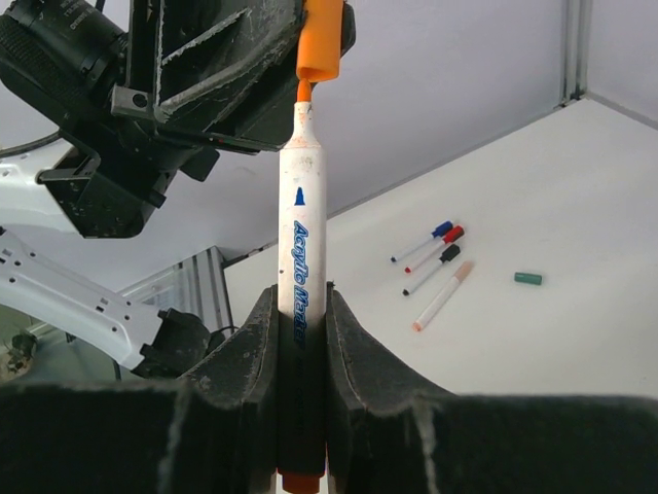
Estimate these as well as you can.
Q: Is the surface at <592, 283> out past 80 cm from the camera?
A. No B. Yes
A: A
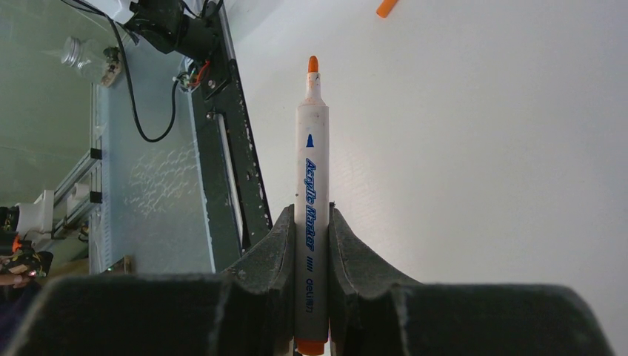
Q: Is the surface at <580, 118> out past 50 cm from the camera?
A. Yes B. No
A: B
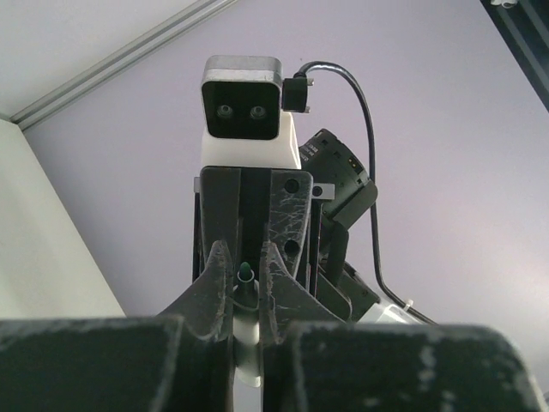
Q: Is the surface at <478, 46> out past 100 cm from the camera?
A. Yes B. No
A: B
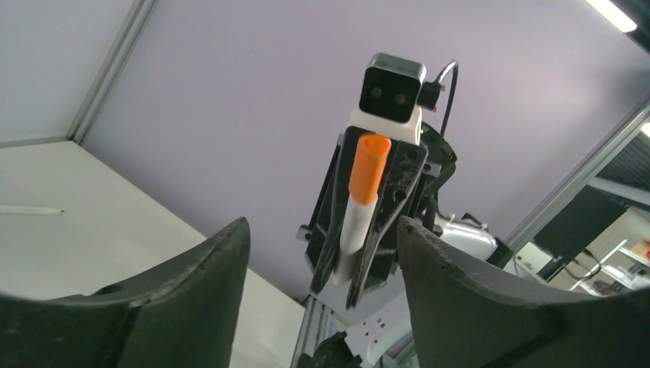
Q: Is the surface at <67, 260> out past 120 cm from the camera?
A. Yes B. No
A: B
